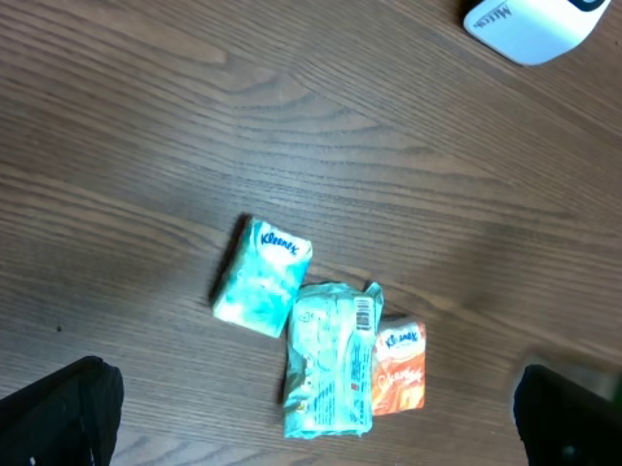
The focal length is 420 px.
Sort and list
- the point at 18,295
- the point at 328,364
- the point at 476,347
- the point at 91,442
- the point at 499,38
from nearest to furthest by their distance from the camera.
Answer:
the point at 91,442
the point at 18,295
the point at 328,364
the point at 499,38
the point at 476,347

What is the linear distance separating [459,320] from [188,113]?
0.296 metres

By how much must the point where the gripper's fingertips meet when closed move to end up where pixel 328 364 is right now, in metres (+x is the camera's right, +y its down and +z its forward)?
(0.014, 0.067, 0.229)

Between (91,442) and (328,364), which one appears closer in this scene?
(91,442)

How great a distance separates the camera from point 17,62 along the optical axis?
0.260 m

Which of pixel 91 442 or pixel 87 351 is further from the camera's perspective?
pixel 87 351

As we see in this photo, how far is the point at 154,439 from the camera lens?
12.32 inches

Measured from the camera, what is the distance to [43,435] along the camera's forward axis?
73 millimetres

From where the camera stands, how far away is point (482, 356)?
1.333ft

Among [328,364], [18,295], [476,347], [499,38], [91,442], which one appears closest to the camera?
[91,442]

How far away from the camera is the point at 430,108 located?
0.358m

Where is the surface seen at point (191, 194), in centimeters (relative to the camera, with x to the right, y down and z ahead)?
(-8.6, -2.7, 30.2)

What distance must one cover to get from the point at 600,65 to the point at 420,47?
0.211 meters

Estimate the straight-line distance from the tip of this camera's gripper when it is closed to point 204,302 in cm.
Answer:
23.3

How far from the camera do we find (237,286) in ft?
0.952

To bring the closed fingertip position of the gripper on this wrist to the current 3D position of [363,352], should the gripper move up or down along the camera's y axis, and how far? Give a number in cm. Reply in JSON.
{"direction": "down", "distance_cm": 5.9}

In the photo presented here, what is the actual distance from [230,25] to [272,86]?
50 mm

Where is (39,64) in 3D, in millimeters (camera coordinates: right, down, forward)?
(-171, -106, 263)

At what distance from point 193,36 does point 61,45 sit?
8.3cm

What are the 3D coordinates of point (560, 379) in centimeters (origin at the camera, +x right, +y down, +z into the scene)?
(4.9, 2.9, 8.2)

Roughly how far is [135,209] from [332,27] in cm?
20.0

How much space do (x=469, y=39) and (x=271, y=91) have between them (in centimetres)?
18.6

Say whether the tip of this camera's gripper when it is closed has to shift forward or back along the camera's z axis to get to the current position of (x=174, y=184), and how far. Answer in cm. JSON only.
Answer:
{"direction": "forward", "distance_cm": 20.2}

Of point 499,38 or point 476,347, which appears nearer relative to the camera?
point 499,38

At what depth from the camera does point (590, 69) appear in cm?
41.2

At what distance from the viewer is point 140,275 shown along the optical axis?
297mm

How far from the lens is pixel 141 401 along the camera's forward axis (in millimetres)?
307
